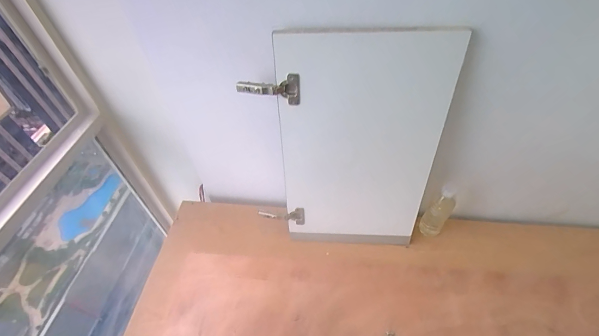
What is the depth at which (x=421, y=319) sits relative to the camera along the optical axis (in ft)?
2.339

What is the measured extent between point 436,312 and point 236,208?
0.585 metres

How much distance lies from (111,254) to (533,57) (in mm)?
1286

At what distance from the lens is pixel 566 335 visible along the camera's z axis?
2.206 feet

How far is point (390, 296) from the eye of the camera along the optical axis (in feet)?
2.458

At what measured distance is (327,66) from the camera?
0.558 m

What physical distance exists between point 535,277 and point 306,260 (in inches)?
22.01

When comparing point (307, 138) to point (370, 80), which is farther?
point (307, 138)

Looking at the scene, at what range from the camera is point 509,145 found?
777mm

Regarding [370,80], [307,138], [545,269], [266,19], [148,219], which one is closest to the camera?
[266,19]

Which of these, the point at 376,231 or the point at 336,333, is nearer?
the point at 336,333

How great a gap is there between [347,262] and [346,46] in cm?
53.0

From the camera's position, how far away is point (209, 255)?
0.836 m

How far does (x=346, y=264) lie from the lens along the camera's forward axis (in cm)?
79.8

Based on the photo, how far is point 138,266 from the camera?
102.8cm

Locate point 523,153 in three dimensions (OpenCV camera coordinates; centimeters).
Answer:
(56.7, -3.8, 78.2)

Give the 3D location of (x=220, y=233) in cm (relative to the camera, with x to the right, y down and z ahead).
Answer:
(-22.3, 18.5, 86.8)

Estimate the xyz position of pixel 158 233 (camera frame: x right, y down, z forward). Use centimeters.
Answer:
(-48.7, 22.6, 106.5)

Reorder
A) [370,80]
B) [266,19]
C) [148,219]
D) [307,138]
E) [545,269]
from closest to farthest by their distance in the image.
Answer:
[266,19] → [370,80] → [307,138] → [545,269] → [148,219]

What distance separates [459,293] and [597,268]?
349 millimetres

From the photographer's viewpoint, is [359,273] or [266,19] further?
[359,273]

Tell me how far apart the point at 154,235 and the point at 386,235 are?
767 mm

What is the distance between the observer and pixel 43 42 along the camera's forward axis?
592 millimetres
